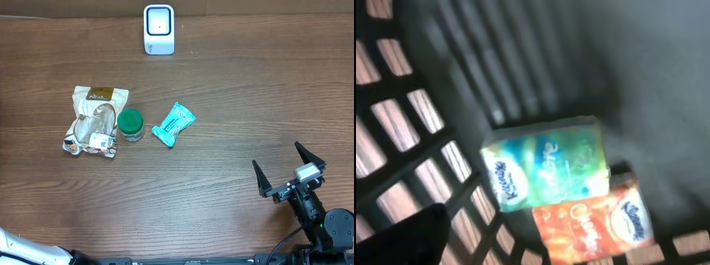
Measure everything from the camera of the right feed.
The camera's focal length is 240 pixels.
From the gripper's perspective, how far above or below its aim is the orange tissue pack at x=592, y=224? Answer: 5.1 cm down.
How far sideways must you move the gripper to be aligned with the teal tissue pack at x=545, y=171? Answer: 1.3 cm left.
If the gripper moves 2 cm in the direction it points, is it still short of the orange tissue pack at x=592, y=224, or not? Answer yes or no. Answer: Yes.
Suppose you drive the end effector forward by 8 cm. Would you still come up short of the teal tissue pack at x=545, y=171? Answer yes or no. Answer: No.
Is the orange tissue pack at x=592, y=224 right of the gripper or left of it? Answer: Right.
